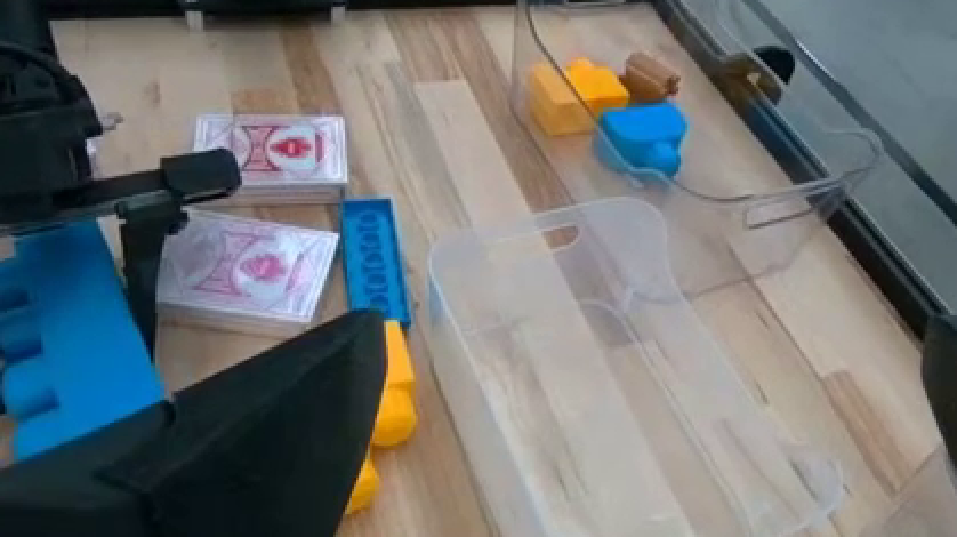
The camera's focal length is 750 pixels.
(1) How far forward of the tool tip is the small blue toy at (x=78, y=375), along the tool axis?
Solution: 193 mm
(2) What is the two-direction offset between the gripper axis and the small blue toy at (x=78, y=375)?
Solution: Left by 243 mm / down by 131 mm
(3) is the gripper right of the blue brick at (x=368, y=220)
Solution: Yes
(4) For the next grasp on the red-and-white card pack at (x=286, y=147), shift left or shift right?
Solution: Left
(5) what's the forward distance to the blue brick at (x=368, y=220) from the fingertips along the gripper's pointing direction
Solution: 335 mm
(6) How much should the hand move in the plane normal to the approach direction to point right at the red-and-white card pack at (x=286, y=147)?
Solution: Left by 208 mm / down by 73 mm
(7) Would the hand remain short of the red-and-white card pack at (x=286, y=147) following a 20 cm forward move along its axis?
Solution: Yes
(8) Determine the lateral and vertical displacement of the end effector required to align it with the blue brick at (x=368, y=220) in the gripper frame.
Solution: Left by 147 mm / down by 110 mm
